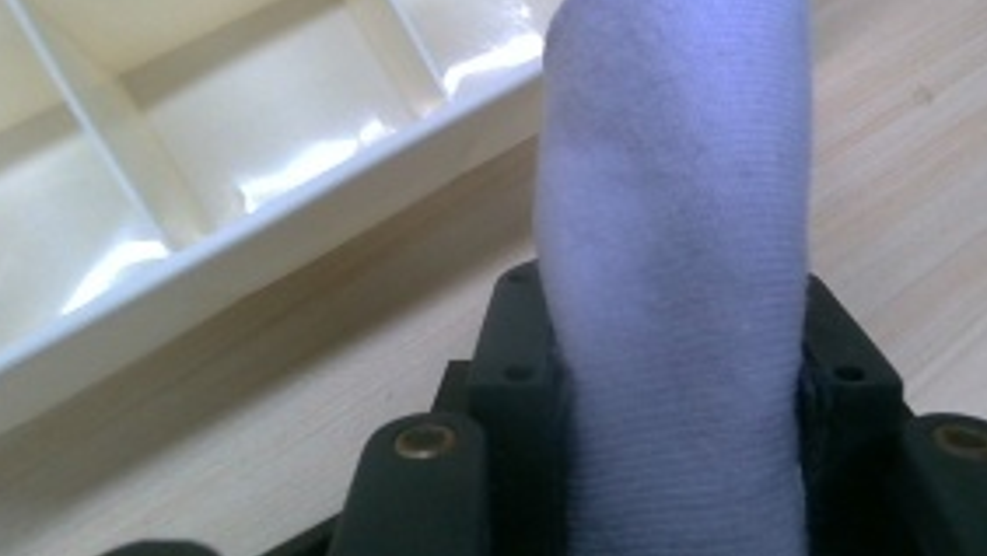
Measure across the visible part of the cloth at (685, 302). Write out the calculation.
Actual size ≈ 2.8 cm
Edge pixels: (552, 309), (804, 296)
Size in pixels = √((804 − 552)² + (309 − 296)²) = 252 px
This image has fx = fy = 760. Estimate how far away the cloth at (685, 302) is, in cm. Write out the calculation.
Depth = focal length × actual size / size in pixels = 760 × 2.8 / 252 = 8.4 cm
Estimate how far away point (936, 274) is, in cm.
22.0
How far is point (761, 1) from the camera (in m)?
0.081
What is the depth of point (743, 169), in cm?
8.0
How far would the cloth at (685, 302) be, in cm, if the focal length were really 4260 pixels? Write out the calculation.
Depth = focal length × actual size / size in pixels = 4260 × 2.8 / 252 = 47.3 cm
